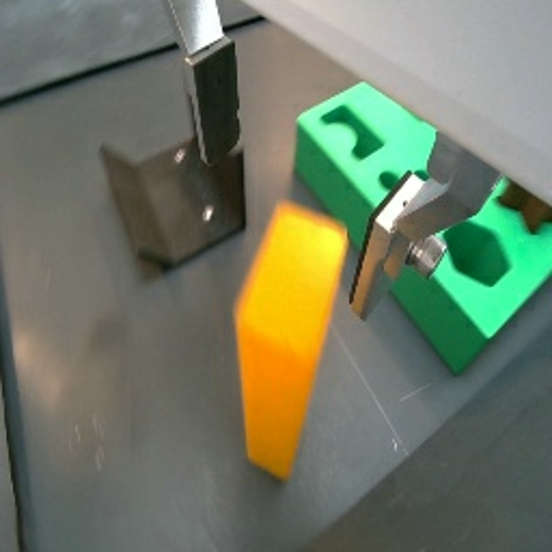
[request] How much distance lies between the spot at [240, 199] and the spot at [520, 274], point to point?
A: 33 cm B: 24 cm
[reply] B
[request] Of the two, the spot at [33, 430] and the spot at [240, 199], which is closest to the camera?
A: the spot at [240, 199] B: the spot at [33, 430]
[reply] B
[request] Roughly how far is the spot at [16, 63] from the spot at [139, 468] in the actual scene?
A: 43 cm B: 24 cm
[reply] A
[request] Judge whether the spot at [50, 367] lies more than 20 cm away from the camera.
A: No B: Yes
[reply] B
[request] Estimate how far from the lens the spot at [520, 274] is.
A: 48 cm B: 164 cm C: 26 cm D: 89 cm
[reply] C
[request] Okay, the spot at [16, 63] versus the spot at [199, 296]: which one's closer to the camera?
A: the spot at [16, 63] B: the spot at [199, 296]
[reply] B
